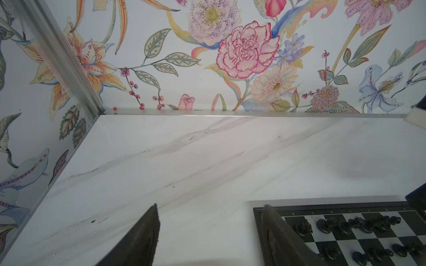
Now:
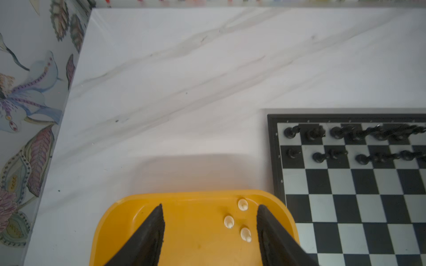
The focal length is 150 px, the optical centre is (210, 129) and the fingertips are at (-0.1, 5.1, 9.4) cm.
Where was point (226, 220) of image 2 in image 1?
out of view
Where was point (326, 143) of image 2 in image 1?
[317, 239]
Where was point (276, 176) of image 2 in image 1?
out of view
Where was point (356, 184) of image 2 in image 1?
out of view
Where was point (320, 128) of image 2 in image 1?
[305, 223]
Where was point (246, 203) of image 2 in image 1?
out of view
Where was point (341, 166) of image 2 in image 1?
out of view
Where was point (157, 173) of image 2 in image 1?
out of view
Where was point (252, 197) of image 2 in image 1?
out of view
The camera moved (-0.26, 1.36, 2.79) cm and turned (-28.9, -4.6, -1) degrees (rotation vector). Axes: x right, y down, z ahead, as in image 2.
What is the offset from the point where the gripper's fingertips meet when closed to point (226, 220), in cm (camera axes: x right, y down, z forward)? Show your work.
Match in image 1: out of view, so can't triangulate
Depth by eye ≈ 23.5 cm
Right of the camera ≈ 2.5 cm
Down from the camera ≈ 13.4 cm
Offset = (right, down, depth) − fingertips = (2.5, 13.4, 23.5) − (-0.1, 5.1, 9.4) = (2.6, 8.3, 14.1) cm
Between the fingers? no
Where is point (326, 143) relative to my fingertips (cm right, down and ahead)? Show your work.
Match in image 1: (317, 239)
Lens distortion: small, but non-square pixels can throw off triangulation
Depth by eye ≈ 24.8 cm
Right of the camera ≈ 19.3 cm
Down from the camera ≈ 2.2 cm
Offset = (right, down, depth) − fingertips = (19.3, 2.2, 24.8) − (-0.1, 5.1, 9.4) = (19.4, -2.9, 15.4) cm
Between the fingers? no
